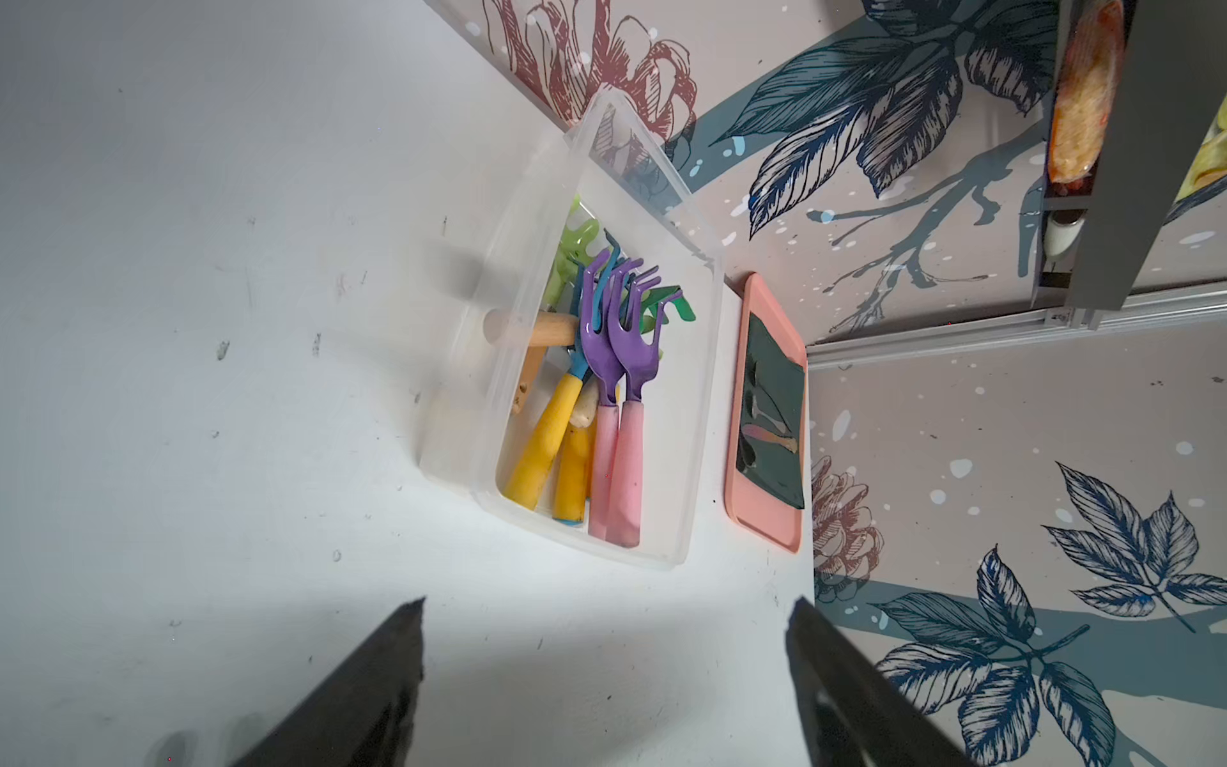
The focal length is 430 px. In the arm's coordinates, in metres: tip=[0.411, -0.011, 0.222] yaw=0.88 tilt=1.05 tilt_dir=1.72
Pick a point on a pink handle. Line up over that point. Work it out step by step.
Pink handle: pixel (628, 454)
Where the gripper would land: (309, 539)
Offset right in the picture ≈ 0.182 m
Offset up in the picture ≈ 0.047 m
Picture right, in the arm's axes = (cos(yaw), sin(yaw)) = (cos(0.88), sin(0.88)) = (0.637, 0.771)
Picture up, in the arm's axes = (-sin(yaw), cos(yaw)) = (-0.771, 0.637)
Move = offset right · picture right + offset up · picture up = 0.182 · (0.637, 0.771) + 0.047 · (-0.771, 0.637) = (0.080, 0.170) m
Target = tip + move = (0.411, -0.011) + (0.080, 0.170) = (0.491, 0.159) m
Length of the move = √(0.080² + 0.170²) = 0.188 m
Lined up before the move (within 0.02 m)? 0.188 ≥ 0.02, so no
